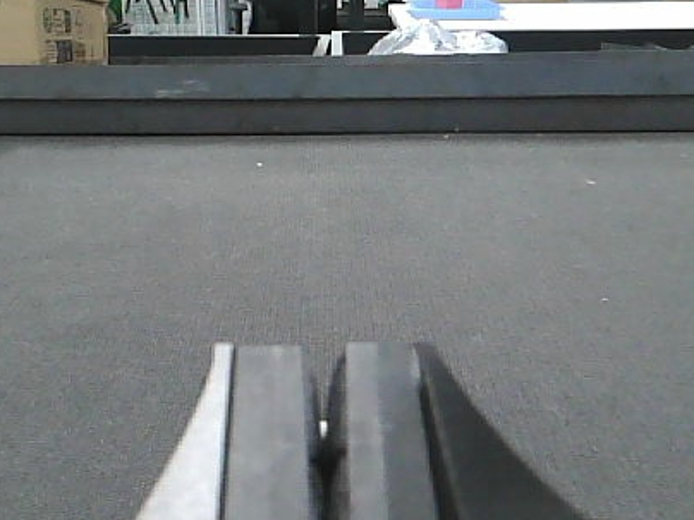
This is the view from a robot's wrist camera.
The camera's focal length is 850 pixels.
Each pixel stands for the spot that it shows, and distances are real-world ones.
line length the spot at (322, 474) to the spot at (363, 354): 20 millimeters
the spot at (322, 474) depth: 93 millimeters
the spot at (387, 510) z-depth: 87 millimeters
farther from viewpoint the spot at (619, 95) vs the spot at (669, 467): the spot at (619, 95)
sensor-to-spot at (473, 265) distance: 570 millimeters
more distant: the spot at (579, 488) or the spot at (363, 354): the spot at (579, 488)
